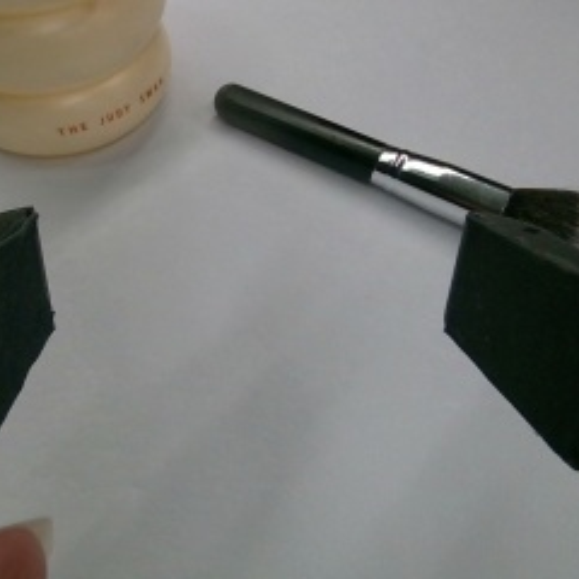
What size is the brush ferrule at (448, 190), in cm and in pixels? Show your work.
True size: about 5.0 cm
Endpoints: (376, 162), (499, 211)
Size in the image = sqrt((499 - 376)^2 + (211 - 162)^2) = 132 px
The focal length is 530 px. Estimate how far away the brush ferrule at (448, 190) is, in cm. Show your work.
Distance = focal length * true size / size in the image = 530 * 5.0 / 132 = 20.1 cm
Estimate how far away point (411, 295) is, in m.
0.196
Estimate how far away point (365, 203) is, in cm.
21.8
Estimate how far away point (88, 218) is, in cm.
21.1
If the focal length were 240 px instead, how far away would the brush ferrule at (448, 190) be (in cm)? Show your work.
Distance = focal length * true size / size in the image = 240 * 5.0 / 132 = 9.1 cm
